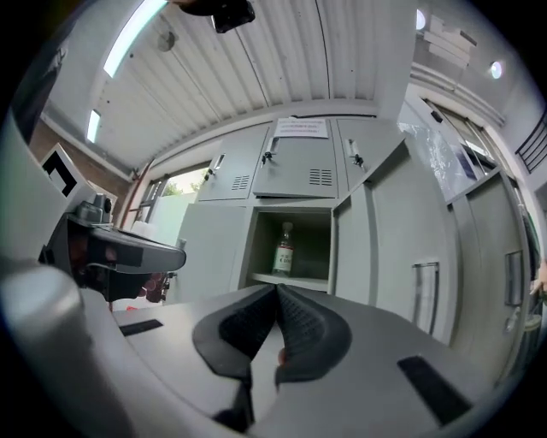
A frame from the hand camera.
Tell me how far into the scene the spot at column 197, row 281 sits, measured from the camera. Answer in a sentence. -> That's 0.37 m.
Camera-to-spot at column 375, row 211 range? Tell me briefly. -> Around 0.18 m.
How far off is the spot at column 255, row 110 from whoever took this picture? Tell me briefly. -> Maybe 1.39 m.
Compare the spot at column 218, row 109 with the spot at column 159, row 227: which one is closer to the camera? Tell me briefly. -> The spot at column 218, row 109.
